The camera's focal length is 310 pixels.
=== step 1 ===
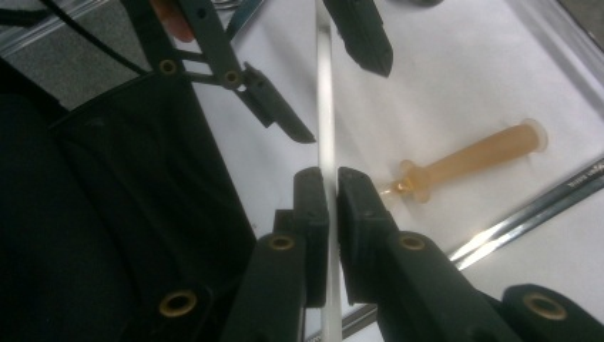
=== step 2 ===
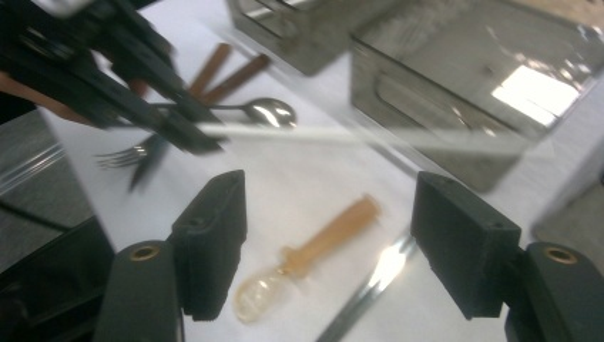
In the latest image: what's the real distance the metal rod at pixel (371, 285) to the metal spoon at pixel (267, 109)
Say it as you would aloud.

One hundred eighty-four millimetres.

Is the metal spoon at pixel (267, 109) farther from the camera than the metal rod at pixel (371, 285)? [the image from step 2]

Yep.

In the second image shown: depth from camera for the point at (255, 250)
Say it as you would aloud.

Two hundred thirty-eight millimetres.

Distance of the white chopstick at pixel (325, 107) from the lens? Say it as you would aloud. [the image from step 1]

Ninety-nine millimetres.

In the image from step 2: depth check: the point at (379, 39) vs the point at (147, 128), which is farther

The point at (379, 39).

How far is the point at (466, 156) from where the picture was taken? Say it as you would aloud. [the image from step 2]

Two hundred twenty-eight millimetres.

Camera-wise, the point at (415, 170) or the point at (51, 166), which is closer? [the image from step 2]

The point at (415, 170).

